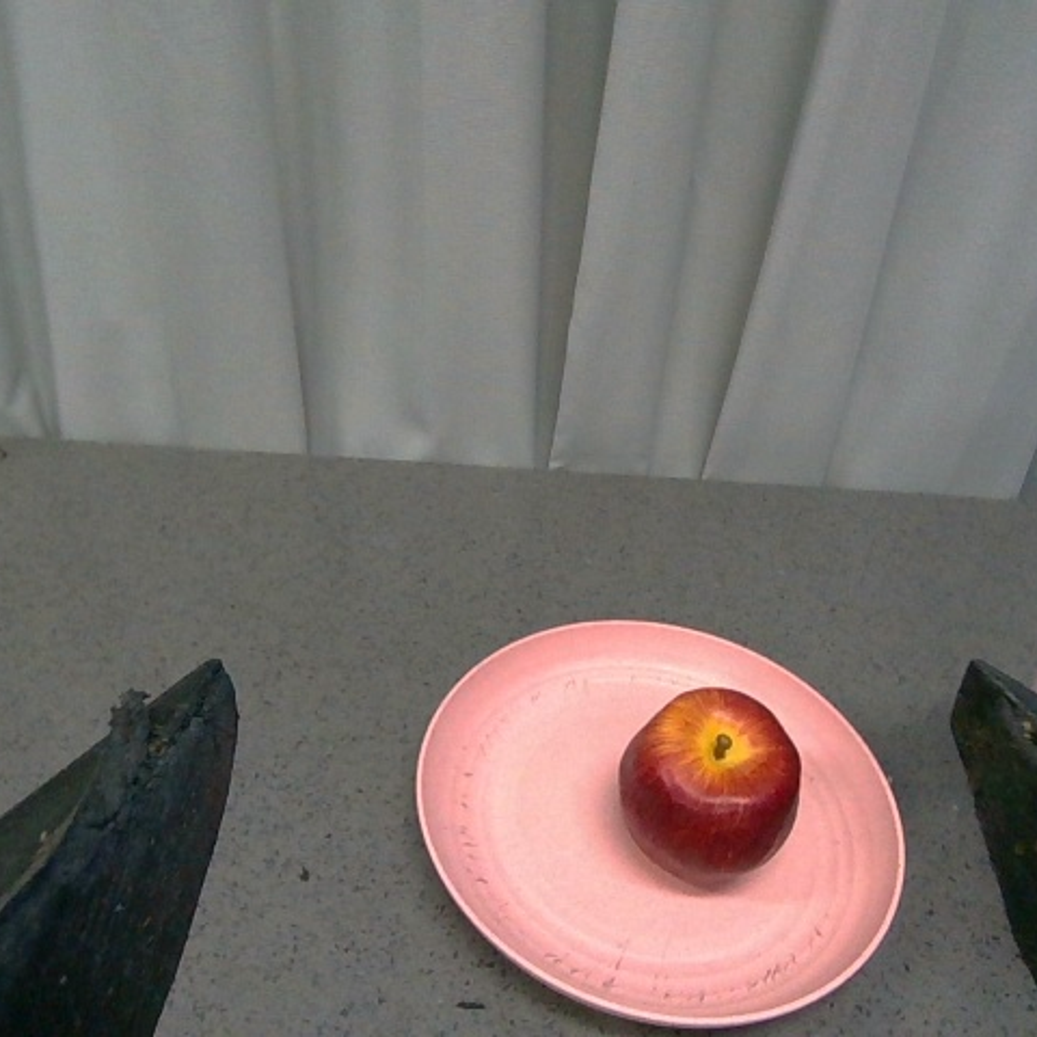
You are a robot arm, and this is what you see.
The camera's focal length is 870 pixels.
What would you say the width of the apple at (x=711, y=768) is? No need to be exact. 8 cm
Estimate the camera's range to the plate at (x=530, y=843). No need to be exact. 40 cm
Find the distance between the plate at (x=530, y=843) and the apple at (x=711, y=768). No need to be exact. 10 cm
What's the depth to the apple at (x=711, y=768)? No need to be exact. 36 cm
